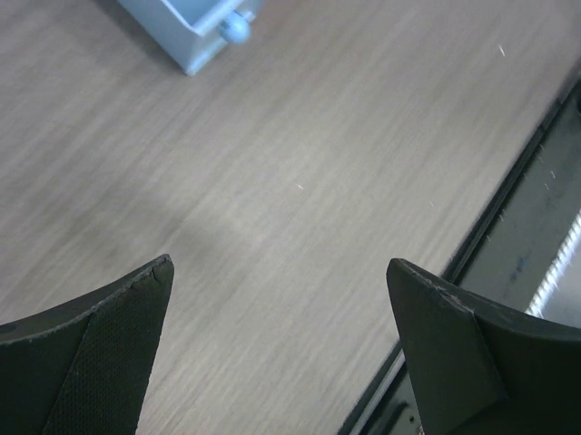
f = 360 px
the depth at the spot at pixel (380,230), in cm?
33 centimetres
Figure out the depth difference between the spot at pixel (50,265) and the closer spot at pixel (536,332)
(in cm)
16 centimetres
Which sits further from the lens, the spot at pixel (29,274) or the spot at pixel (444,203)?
the spot at pixel (444,203)
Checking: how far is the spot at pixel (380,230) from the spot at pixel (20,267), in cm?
28 centimetres
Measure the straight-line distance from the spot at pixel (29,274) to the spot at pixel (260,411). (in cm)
20 centimetres
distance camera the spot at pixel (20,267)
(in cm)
22 centimetres
